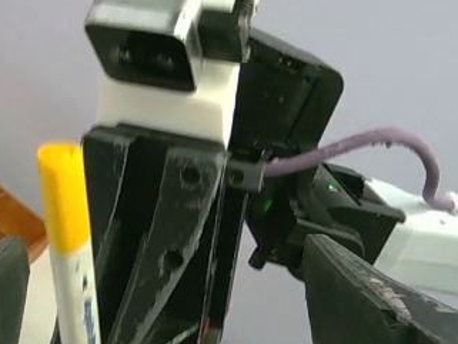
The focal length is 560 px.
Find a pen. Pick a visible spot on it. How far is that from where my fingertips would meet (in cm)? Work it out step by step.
Where the fingertips would meet: pixel (163, 248), depth ≈ 14.9 cm
Pen: pixel (60, 163), depth ≈ 14.7 cm
Ahead = object depth - fingertip depth = 14.7 - 14.9 = -0.2 cm
Right of the fingertips ≈ -2.7 cm
Down from the fingertips ≈ -2.2 cm
Straight-line distance = sqrt(ahead^2 + right^2 + down^2) = sqrt((-0.2)^2 + (-2.7)^2 + (-2.2)^2) = 3.5 cm
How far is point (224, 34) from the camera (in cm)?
21.3
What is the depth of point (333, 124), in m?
0.754
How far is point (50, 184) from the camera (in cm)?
14.8
